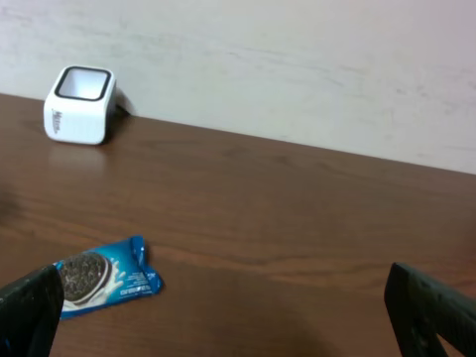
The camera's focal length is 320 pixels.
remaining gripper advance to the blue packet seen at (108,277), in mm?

The axial distance from the jaws to the blue packet seen at (108,277) is 127 mm.

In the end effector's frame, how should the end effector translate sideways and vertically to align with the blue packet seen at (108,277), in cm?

To line the gripper up with the blue packet seen at (108,277) in its own frame, it should move 8.9 cm to the left and 10.7 cm down.

